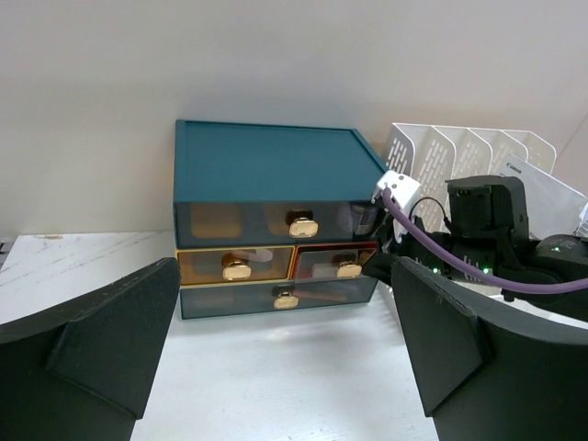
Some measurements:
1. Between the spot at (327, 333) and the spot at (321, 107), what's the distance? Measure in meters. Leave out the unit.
0.384
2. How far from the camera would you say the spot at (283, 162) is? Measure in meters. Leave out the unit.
0.539
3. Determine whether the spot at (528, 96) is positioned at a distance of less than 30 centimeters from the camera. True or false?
False
